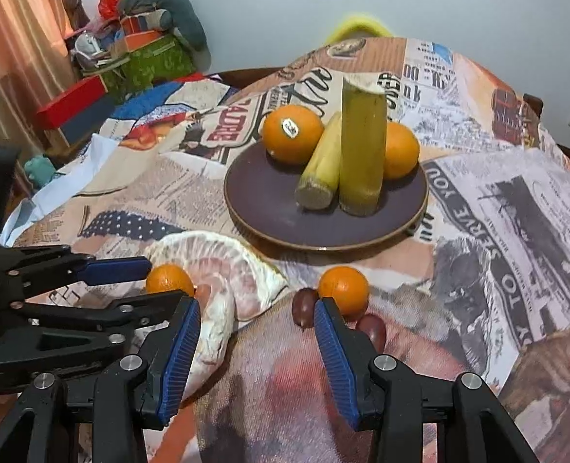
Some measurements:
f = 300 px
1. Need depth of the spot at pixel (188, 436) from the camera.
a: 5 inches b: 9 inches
a: 5 inches
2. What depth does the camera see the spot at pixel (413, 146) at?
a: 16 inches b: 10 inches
b: 10 inches
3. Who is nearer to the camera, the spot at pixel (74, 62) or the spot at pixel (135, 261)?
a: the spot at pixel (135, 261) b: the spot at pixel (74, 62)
a: the spot at pixel (135, 261)
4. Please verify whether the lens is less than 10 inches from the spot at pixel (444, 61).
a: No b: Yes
a: No
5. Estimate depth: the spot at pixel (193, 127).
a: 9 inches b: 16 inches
b: 16 inches
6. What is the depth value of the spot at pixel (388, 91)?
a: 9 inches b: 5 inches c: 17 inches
c: 17 inches
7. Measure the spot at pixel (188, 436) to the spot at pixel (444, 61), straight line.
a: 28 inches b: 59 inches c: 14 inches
a: 28 inches
